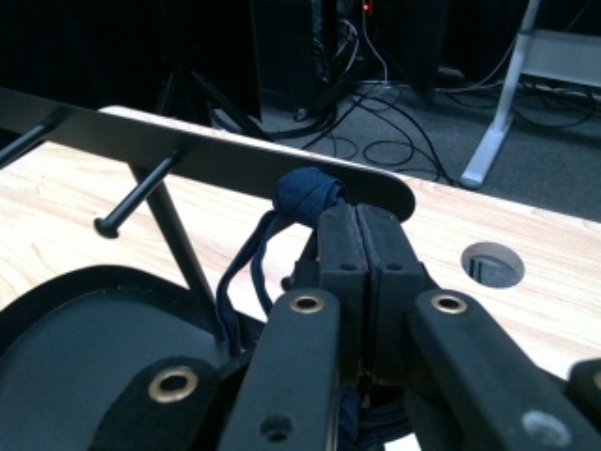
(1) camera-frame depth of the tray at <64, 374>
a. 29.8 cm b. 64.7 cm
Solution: a.
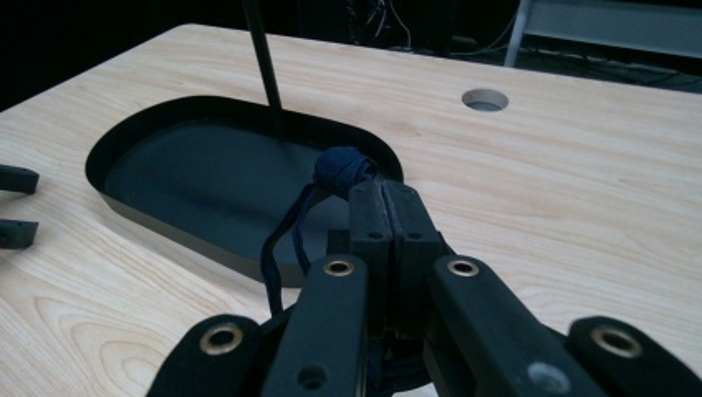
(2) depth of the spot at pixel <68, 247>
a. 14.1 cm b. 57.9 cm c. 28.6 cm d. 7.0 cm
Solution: c.
